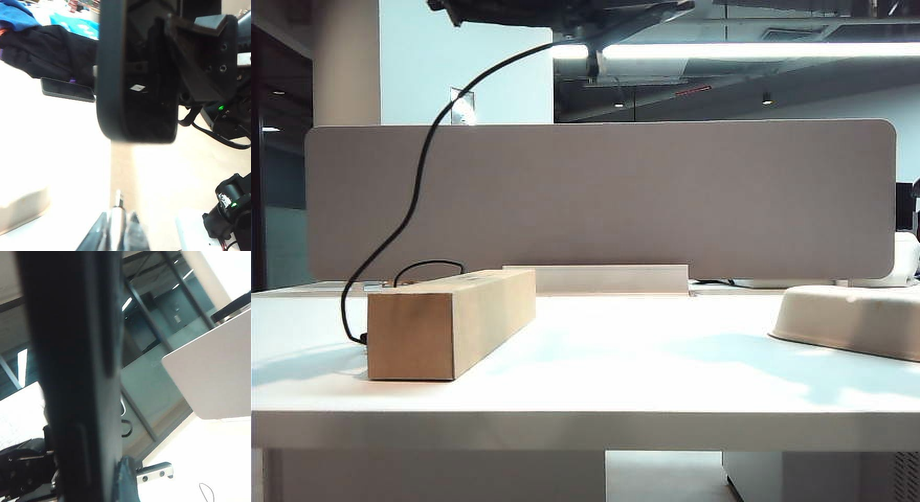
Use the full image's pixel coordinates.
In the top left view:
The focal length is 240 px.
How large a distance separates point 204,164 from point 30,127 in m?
1.85

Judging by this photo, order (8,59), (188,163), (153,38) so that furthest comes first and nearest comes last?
(188,163)
(8,59)
(153,38)

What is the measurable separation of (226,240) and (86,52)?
26.51 inches

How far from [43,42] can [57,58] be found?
0.06 m

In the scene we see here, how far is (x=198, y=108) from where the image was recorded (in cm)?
19.7

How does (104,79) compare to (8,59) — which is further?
(8,59)

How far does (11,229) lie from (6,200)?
5.5 centimetres

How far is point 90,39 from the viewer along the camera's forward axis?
2.793 feet

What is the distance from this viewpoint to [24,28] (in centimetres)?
74.5

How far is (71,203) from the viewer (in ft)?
1.49

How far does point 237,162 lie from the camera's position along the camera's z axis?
2359 mm

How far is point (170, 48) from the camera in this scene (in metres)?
0.13

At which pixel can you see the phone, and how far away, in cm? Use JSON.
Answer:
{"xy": [67, 90], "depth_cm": 73.0}

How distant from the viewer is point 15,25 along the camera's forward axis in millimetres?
721

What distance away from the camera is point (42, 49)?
2.462 ft

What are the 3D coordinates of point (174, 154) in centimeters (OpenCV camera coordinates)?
(42.6, 25.3, 204.3)

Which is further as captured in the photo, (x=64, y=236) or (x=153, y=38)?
(x=64, y=236)

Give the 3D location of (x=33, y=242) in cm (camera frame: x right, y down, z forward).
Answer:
(-14.0, 18.0, 37.6)
